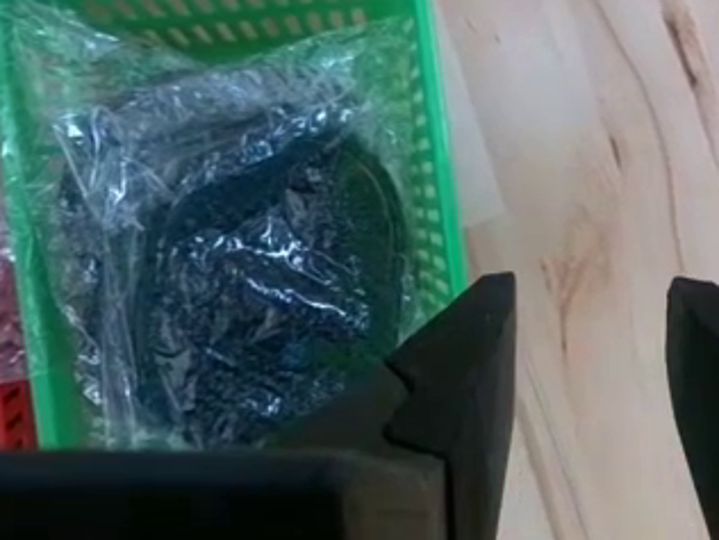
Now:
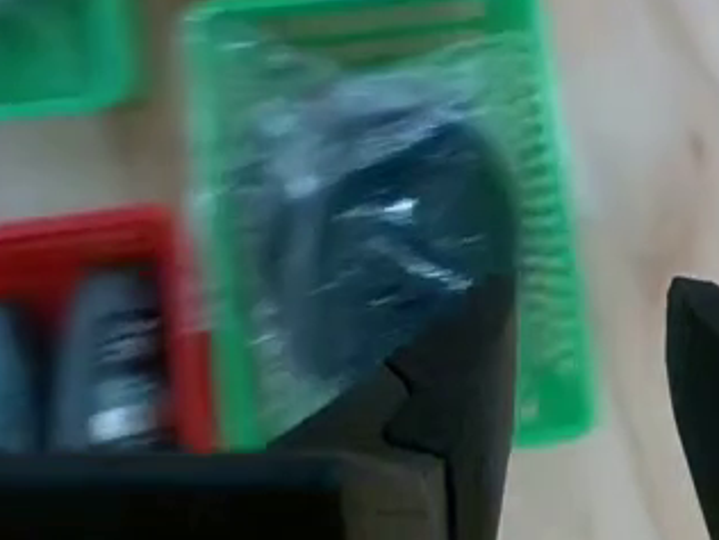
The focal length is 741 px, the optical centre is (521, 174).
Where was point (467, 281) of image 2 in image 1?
[344, 309]
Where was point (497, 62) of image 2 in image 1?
[375, 52]
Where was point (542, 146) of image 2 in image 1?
[429, 153]
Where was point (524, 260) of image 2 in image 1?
[411, 279]
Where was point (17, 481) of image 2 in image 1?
on the gripper
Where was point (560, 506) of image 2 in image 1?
hidden
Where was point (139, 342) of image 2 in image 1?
out of view
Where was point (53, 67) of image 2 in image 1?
out of view
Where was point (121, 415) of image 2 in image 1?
out of view
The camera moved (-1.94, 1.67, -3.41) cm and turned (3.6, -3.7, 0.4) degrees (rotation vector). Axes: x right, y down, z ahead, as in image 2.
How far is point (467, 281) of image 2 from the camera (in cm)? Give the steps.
Same point in image 1: (344, 309)
Lens distortion: small
With the camera's turn undone = (344, 309) rotated by (-3.6, 3.7, -0.4) degrees = (393, 357)
Parallax in y = 357 - 281 = 76 px
Pixels from centre = 357 - 174 = 183 px
Depth = (focal length * move down - pixels from centre * move ahead) / parallax = (741 * 1.67 - 183 * (-3.41)) / 76 = (1237.47 - (-624.03)) / 76 = 1861.5 / 76 = 24.5 cm
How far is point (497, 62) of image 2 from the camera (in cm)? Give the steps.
Same point in image 1: (375, 52)
Lens distortion: small
With the camera's turn undone = (375, 52) rotated by (-3.6, 3.7, -0.4) degrees = (424, 101)
Parallax in x = 424 - 497 = -73 px
Pixels from centre = 424 - 521 = -97 px
Depth = (focal length * move right - pixels from centre * move ahead) / parallax = (741 * (-1.94) - (-97) * (-3.41)) / (-73) = (-1437.54 - 330.77) / (-73) = -1768.31 / (-73) = 24.2 cm
